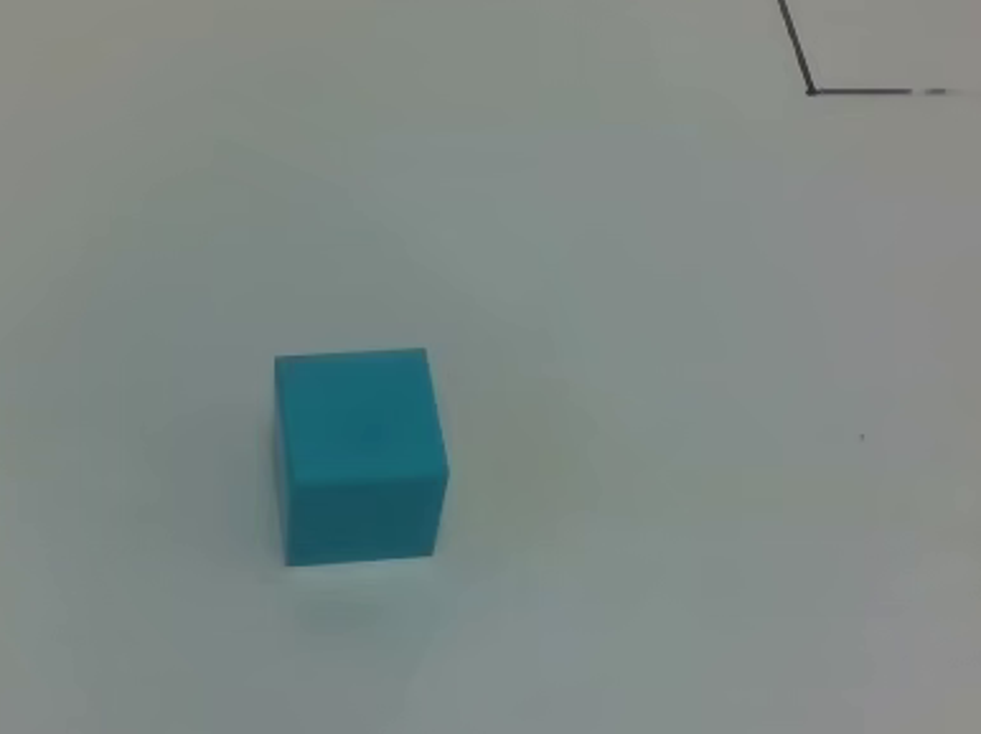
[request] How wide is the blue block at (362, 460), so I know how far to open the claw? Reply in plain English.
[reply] 41 millimeters wide.
